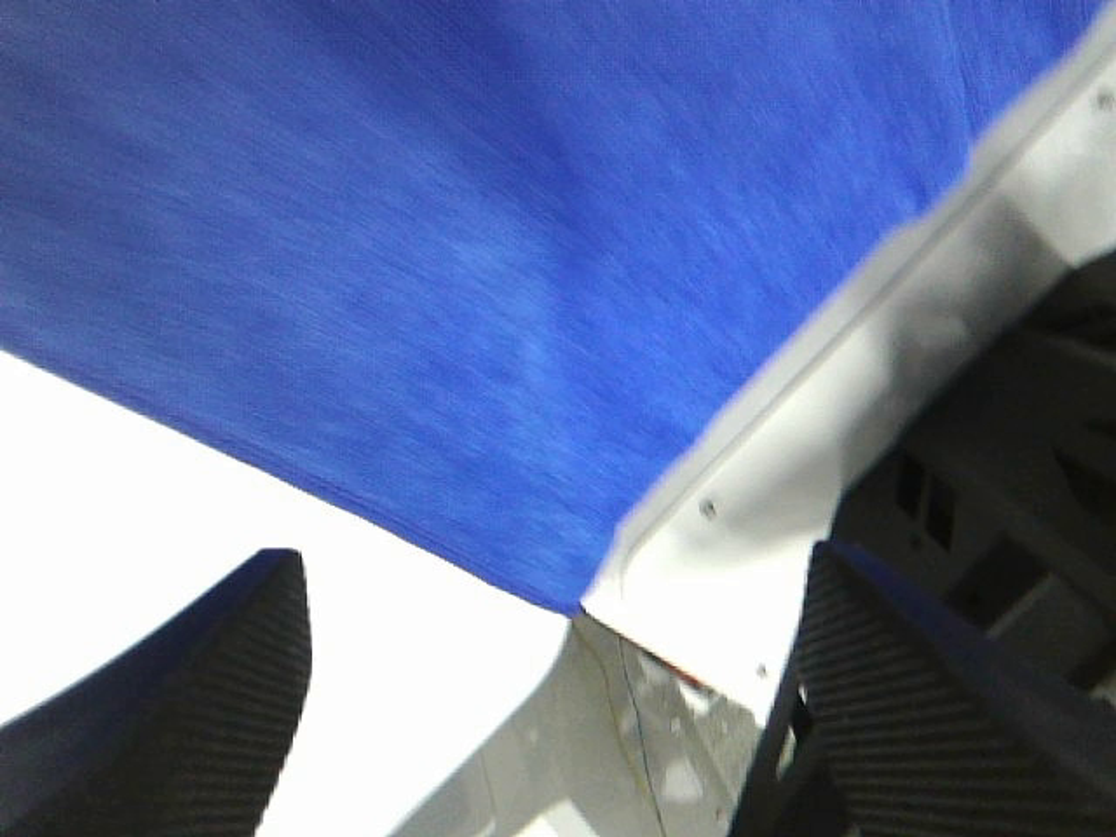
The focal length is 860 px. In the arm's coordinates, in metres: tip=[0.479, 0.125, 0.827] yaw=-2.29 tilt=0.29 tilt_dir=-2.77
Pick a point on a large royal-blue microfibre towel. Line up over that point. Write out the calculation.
Large royal-blue microfibre towel: at (436, 264)
Where the gripper would land: (448, 334)
Error right in the image ≈ -0.002 m
Error up in the image ≈ 0.017 m
Image right, in the arm's axes = (cos(yaw), sin(yaw)) = (cos(-2.29), sin(-2.29)) = (-0.659, -0.752)
Image up, in the arm's axes = (-sin(yaw), cos(yaw)) = (0.752, -0.659)
Move = error right × image right + error up × image up = -0.002 × (-0.659, -0.752) + 0.017 × (0.752, -0.659) = (0.014, -0.010) m
Goal = tip + move = (0.479, 0.125) + (0.014, -0.010) = (0.493, 0.115) m
Length of the move = √(0.014² + (-0.010)²) = 0.017 m
Already lined up (within 0.02 m)? 0.017 < 0.02, so yes
